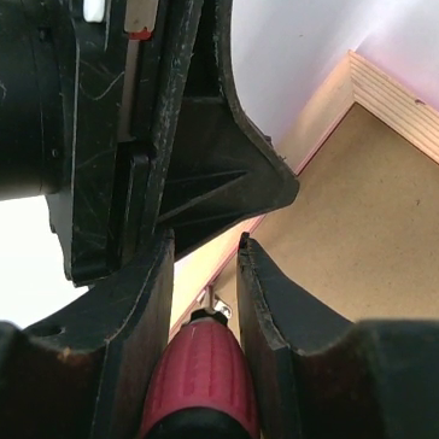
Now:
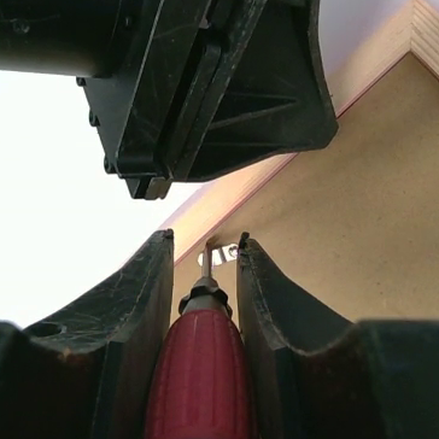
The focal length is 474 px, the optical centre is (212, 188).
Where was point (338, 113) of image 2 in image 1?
[297, 172]
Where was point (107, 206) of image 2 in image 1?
hidden
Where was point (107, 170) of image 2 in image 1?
[66, 277]
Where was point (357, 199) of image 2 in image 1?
[332, 249]
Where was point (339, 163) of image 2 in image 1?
[309, 216]
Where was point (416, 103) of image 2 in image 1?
[370, 150]
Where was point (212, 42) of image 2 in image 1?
[138, 154]
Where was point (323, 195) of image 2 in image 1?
[300, 249]
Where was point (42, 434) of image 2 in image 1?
on the gripper
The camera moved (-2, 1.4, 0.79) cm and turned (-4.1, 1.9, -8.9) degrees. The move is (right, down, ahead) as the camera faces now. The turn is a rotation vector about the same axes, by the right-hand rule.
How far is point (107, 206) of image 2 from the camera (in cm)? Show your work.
In image 1: hidden, so can't triangulate
Depth ≈ 26.4 cm
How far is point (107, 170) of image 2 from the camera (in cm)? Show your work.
In image 1: (66, 277)
Lens distortion: small
Without the rotation = (66, 277) rotated by (4.1, -1.9, 8.9) degrees = (41, 218)
Disparity in x = 41 - 107 = -66 px
Pixels from centre = 41 - 212 = -171 px
Depth = (focal length * move right - pixels from centre * move ahead) / disparity = (474 * (-2) - (-171) * 0.79) / (-66) = (-948 - (-135.09)) / (-66) = -812.91 / (-66) = 12.3 cm
